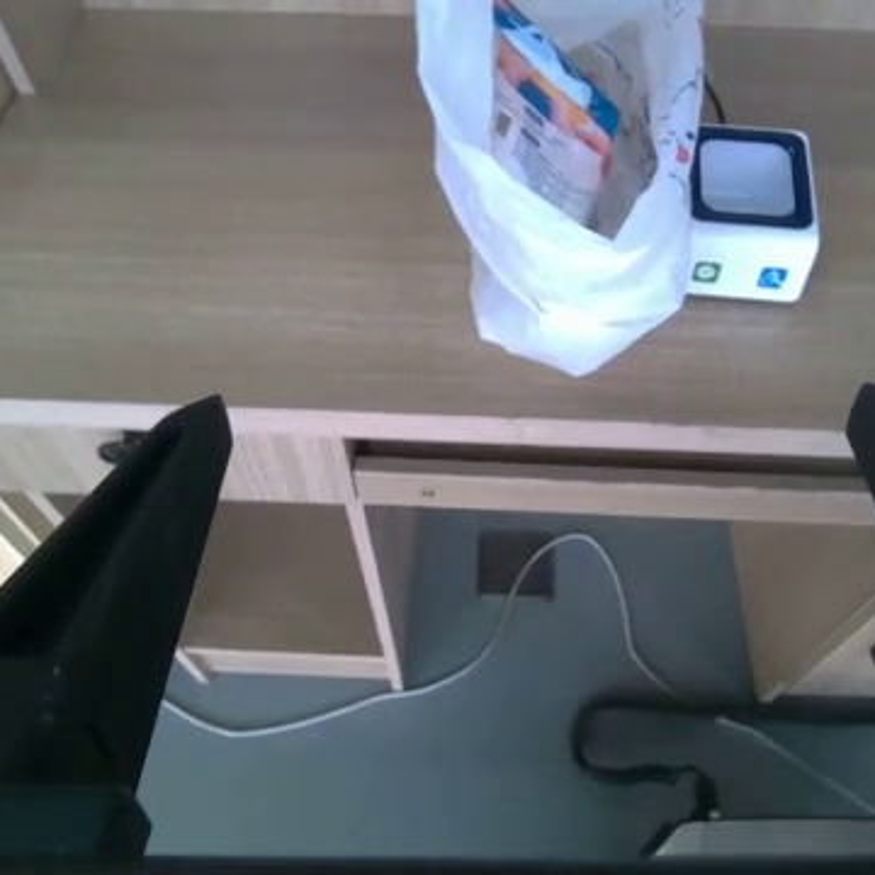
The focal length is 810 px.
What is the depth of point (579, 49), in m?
0.615
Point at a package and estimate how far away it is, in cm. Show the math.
Location: (555, 113)
Edges: (494, 111), (618, 111)
Apparent size = 618 - 494 = 124 px
Real size: about 7.3 cm
Depth = focal length * real size / apparent size = 810 * 7.3 / 124 = 47.7 cm
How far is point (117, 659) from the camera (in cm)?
9.0
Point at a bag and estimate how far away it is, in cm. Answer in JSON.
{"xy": [577, 290], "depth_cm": 43.0}
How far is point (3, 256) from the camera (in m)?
0.580
